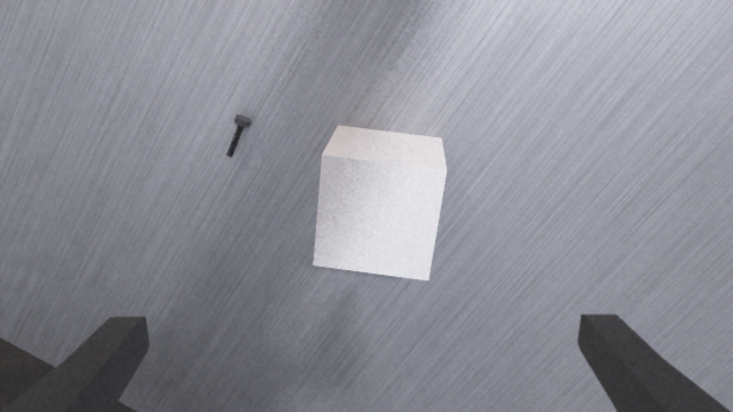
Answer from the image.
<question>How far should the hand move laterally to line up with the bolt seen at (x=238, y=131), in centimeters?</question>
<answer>7.3cm left</answer>
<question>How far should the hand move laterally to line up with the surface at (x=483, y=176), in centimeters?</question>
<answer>7.2cm right</answer>
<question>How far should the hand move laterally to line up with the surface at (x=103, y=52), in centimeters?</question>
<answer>15.0cm left</answer>
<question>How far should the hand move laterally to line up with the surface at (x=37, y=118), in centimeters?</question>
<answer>19.9cm left</answer>
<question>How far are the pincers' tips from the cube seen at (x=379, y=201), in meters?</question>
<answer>About 0.181m</answer>
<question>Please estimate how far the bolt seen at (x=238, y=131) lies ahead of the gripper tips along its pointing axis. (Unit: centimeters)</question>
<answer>About 23.8cm</answer>
